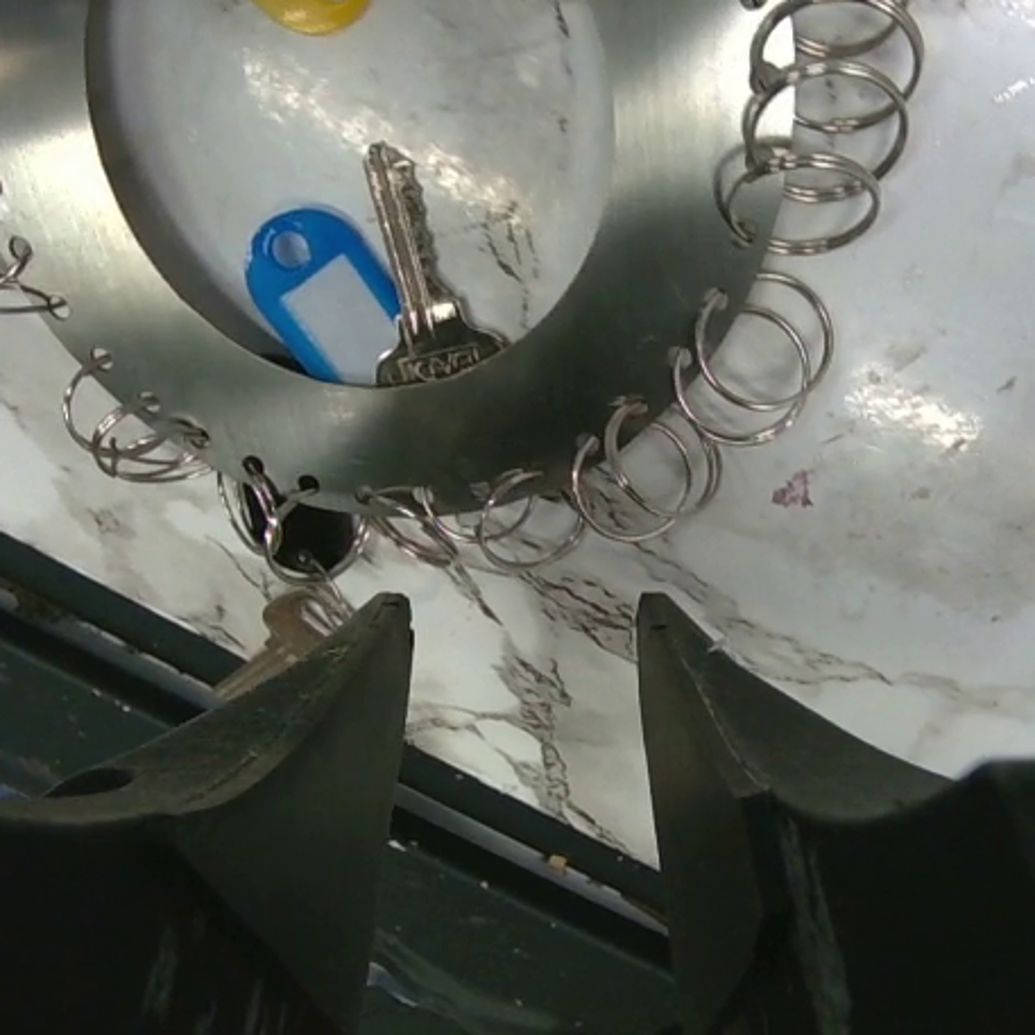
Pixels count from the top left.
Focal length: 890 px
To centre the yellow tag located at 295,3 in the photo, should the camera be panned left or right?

Left.

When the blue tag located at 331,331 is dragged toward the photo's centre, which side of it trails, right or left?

Left.

